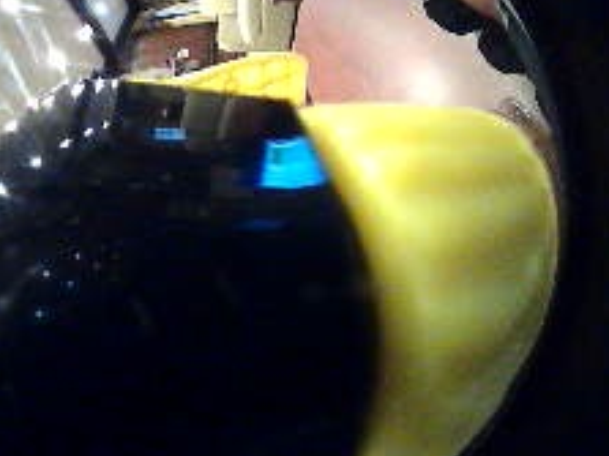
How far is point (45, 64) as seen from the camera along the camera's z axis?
82.0cm

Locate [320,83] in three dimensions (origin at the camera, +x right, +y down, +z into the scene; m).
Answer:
(0.060, -0.299, 0.410)

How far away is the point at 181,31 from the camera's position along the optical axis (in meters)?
2.904

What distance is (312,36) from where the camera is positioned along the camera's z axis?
14.99 inches

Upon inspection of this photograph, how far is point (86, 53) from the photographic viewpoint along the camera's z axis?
1.528 m

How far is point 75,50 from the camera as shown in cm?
127.4

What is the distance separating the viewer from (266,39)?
1.317m

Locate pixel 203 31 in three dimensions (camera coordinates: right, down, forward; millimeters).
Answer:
(-1695, -4352, 3075)

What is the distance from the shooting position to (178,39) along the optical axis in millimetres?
2917

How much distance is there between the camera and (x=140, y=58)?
105.67 inches

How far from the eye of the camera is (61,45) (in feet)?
3.165
